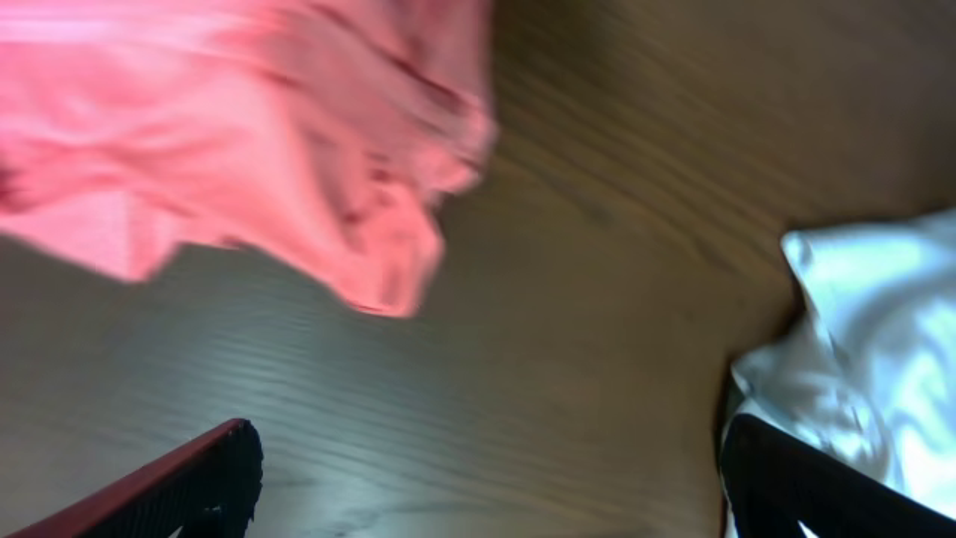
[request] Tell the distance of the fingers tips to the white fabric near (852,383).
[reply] 12.0 in
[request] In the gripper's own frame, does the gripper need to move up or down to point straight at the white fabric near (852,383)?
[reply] down
